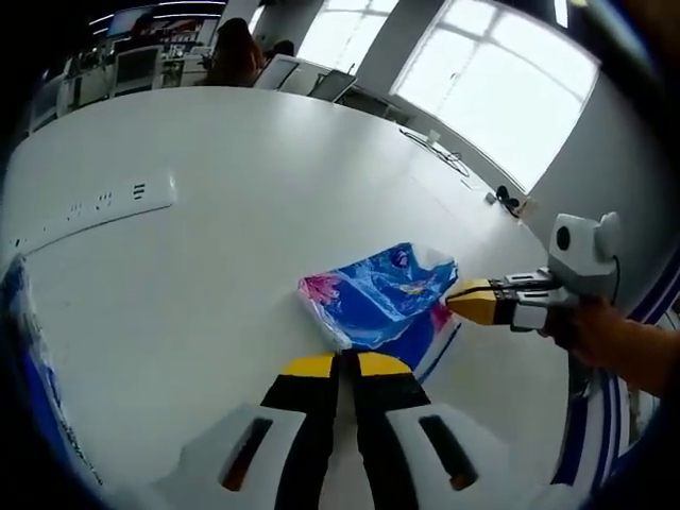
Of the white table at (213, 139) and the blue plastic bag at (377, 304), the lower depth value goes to the blue plastic bag.
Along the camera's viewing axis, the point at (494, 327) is 23.1 centimeters out.
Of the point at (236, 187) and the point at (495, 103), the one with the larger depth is the point at (495, 103).
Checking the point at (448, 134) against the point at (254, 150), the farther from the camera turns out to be the point at (448, 134).
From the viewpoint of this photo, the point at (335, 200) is 26.0 centimeters away.
